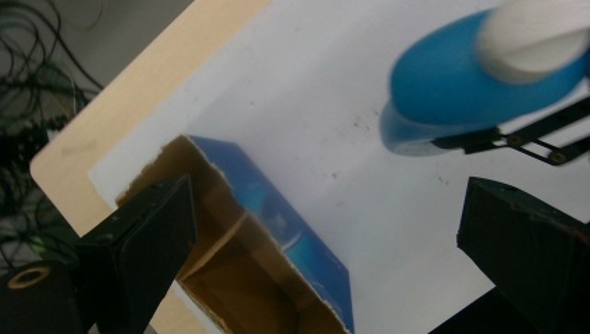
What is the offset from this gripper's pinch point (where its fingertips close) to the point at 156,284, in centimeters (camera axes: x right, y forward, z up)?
(-4.4, -3.8, -2.2)

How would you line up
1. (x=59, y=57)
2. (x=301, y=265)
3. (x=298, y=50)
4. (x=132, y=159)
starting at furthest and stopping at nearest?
1. (x=59, y=57)
2. (x=132, y=159)
3. (x=298, y=50)
4. (x=301, y=265)

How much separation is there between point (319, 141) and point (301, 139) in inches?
1.01

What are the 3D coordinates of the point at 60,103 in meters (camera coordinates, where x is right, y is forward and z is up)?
(-0.902, 1.150, 0.246)

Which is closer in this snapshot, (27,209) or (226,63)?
(226,63)

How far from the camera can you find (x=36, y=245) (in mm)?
1221

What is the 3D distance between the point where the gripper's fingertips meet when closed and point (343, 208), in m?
0.32

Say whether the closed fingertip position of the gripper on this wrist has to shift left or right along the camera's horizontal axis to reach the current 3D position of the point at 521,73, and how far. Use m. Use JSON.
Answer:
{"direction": "right", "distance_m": 0.076}

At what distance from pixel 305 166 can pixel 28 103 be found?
1295mm

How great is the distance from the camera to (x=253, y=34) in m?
0.43

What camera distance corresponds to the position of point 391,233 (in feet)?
1.39

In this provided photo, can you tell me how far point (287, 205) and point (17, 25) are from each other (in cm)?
141.7

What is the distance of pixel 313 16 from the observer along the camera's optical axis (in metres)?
0.42

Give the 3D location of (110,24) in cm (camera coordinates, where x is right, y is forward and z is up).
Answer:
(-68.9, 111.6, 53.4)

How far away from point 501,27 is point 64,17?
4.885ft

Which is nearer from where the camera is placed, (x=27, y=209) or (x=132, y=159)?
(x=132, y=159)

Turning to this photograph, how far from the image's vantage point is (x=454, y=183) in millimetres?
410

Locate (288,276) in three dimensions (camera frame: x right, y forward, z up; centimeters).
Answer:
(-1.0, 43.9, -15.8)

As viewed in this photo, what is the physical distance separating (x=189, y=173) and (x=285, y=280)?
0.673 feet

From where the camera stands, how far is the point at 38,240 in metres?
1.22

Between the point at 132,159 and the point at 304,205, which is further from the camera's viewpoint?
the point at 132,159

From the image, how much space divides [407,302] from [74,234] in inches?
51.16

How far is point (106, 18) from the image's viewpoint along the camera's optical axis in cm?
111.7

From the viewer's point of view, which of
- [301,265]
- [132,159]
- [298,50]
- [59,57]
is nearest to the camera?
[301,265]

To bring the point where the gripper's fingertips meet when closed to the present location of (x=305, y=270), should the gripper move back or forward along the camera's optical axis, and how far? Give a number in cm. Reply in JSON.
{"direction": "forward", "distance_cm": 17.3}

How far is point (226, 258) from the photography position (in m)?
0.38

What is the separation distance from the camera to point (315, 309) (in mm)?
417
